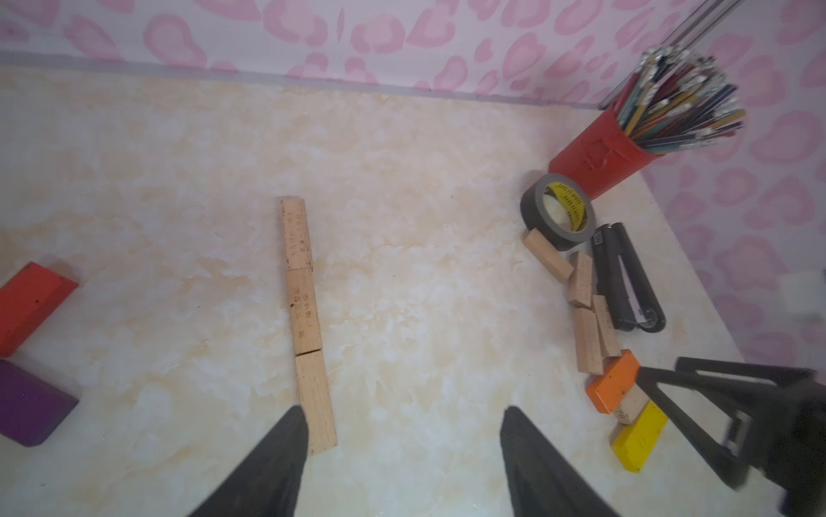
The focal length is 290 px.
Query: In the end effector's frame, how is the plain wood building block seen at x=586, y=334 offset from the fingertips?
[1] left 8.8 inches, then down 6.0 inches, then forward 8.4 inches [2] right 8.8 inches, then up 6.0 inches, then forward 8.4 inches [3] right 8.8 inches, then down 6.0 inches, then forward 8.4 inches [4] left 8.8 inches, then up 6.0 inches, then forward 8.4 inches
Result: [3] right 8.8 inches, then down 6.0 inches, then forward 8.4 inches
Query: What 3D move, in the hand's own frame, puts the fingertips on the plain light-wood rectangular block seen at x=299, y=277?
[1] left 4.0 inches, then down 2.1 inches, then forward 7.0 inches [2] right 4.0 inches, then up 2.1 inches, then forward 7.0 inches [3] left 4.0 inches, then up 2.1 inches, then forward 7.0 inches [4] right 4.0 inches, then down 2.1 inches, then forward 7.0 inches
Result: [1] left 4.0 inches, then down 2.1 inches, then forward 7.0 inches
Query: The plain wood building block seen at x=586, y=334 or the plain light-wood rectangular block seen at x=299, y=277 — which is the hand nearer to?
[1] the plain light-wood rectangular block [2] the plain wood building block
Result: [1] the plain light-wood rectangular block
